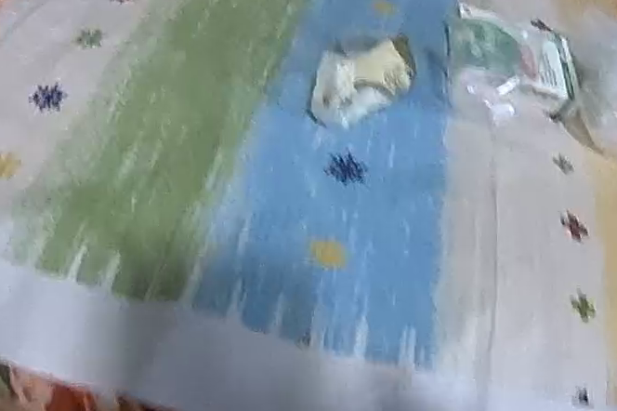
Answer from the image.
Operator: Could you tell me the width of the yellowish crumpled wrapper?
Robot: That'd be about 4.2 cm.
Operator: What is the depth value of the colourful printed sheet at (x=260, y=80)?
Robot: The depth is 34.4 cm.
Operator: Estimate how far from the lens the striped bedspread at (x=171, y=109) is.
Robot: Roughly 31.8 cm from the viewpoint.
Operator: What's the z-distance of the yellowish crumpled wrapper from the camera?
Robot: About 31.9 cm from the camera.
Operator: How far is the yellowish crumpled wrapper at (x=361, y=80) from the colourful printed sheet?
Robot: Around 6.9 cm, point to point.
